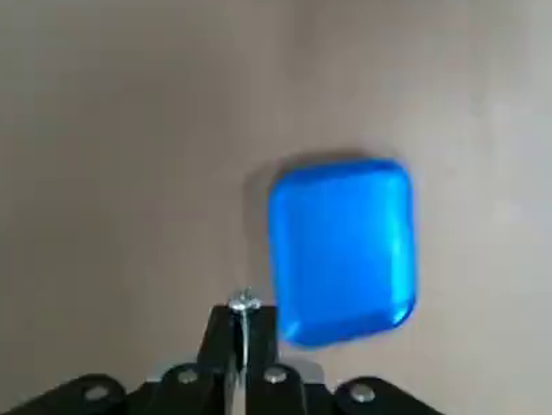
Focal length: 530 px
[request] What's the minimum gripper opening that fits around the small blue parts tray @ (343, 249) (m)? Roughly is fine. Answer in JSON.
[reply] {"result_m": 0.09}
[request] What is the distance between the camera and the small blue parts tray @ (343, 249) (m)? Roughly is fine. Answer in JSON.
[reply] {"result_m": 0.29}
